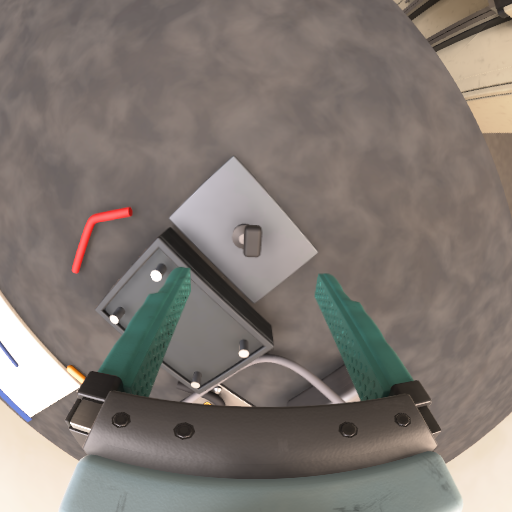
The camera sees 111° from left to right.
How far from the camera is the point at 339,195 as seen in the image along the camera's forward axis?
0.254m

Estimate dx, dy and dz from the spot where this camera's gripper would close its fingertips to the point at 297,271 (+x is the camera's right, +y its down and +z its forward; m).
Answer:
(0.046, 0.000, 0.113)

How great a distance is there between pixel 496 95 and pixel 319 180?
418 mm

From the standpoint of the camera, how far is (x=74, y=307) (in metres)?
0.291

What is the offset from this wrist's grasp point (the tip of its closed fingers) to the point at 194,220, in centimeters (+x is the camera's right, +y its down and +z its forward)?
(-5.9, -5.2, 8.6)

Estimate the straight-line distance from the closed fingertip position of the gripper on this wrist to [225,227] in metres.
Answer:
0.104

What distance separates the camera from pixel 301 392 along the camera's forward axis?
33.8cm

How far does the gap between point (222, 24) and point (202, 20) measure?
0.022m

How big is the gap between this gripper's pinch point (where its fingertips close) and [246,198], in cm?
10.8

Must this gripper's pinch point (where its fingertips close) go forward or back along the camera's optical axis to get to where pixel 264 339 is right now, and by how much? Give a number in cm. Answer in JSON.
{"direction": "forward", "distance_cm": 9.3}

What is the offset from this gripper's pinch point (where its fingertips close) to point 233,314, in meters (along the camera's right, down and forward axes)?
(-0.020, 0.039, 0.082)

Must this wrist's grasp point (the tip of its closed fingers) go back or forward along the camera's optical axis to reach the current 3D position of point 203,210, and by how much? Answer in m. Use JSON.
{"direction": "forward", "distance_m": 0.083}

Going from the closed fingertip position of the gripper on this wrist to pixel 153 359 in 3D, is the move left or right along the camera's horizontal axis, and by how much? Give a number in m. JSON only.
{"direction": "left", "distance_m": 0.038}

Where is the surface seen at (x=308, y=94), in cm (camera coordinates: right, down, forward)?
(5.1, -15.6, 21.9)

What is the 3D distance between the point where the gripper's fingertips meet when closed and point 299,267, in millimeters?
115

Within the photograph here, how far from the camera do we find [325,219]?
0.860 feet

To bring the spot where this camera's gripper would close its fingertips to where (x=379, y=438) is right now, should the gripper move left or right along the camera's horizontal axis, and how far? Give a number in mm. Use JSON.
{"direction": "right", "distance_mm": 29}

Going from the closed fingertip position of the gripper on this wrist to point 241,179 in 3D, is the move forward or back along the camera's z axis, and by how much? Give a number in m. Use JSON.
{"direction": "forward", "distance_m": 0.074}

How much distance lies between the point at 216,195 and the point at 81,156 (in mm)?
160

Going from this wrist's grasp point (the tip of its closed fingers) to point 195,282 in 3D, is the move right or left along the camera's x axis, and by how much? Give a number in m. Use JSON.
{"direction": "left", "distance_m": 0.054}
